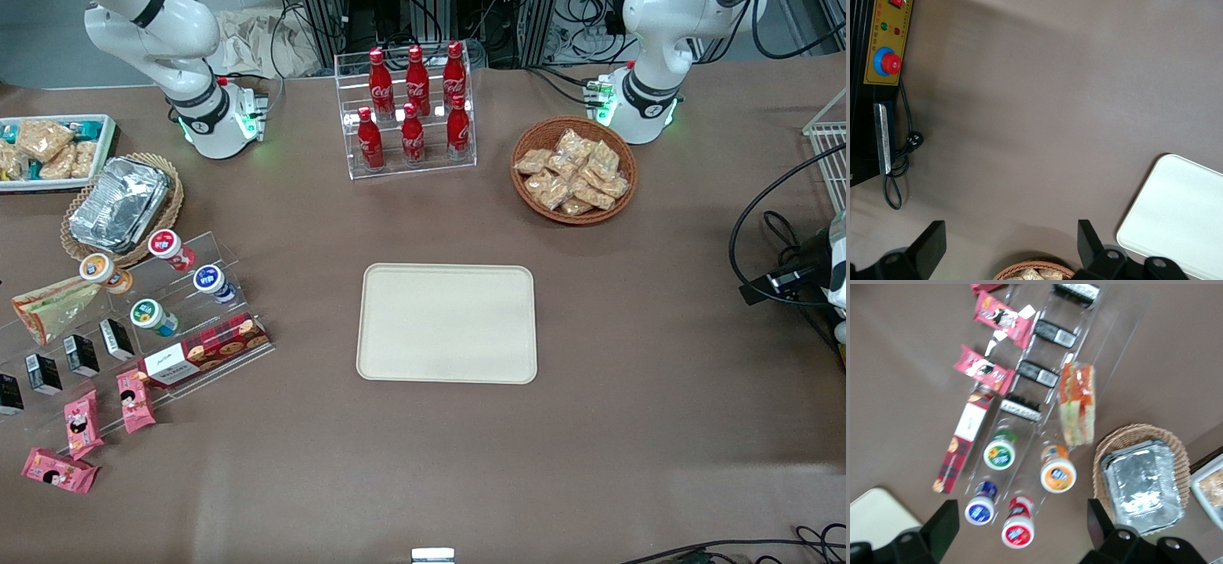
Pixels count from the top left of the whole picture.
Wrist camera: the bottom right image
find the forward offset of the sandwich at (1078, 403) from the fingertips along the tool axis about 0.152 m
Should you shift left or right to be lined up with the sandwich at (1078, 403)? right
